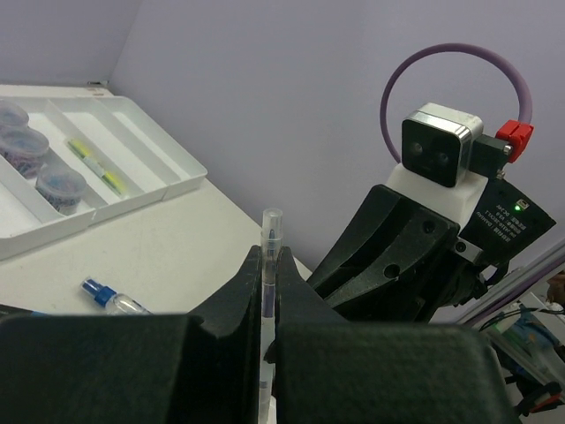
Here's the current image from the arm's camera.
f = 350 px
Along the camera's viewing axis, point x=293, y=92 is 75.0cm out.
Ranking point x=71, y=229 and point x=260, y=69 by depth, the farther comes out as point x=260, y=69.
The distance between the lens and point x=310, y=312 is 8.2cm.
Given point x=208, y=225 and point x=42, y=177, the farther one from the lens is point x=208, y=225.
